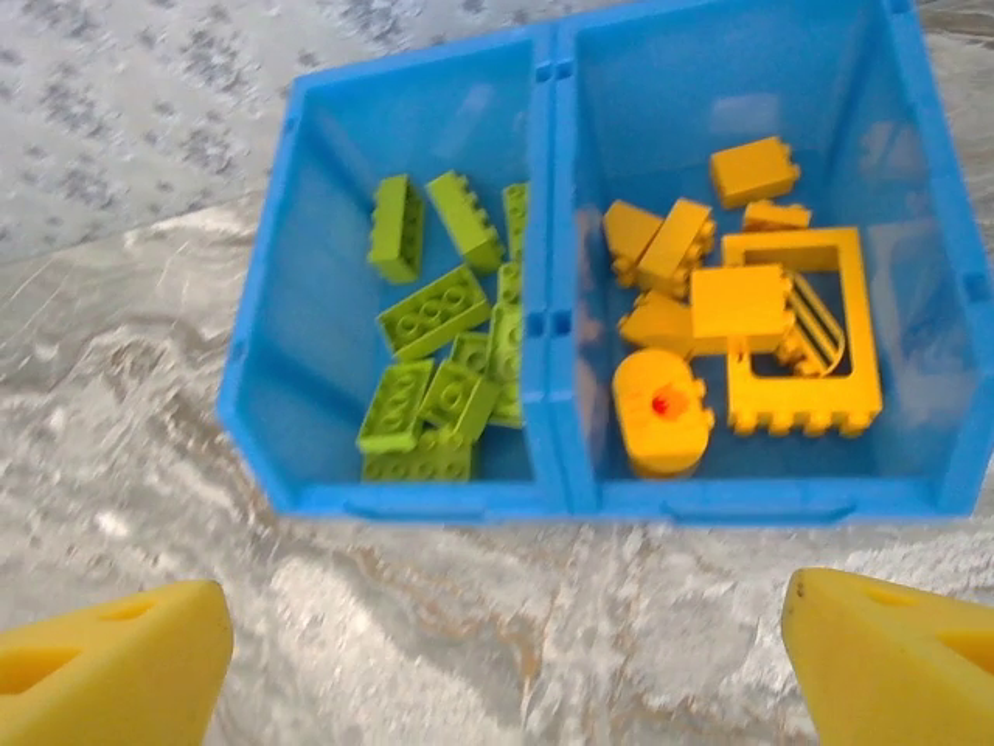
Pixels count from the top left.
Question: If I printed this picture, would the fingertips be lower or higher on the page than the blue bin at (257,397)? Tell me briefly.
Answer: The fingertips are lower in the picture.

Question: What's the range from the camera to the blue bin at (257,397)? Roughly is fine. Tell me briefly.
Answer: 0.28 metres from the camera.

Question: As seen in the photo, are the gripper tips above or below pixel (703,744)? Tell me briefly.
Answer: In the photo, the gripper tips are above pixel (703,744).

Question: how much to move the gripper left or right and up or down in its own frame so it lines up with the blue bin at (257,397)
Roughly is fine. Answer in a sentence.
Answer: Go 0.11 metres left and 0.06 metres down.

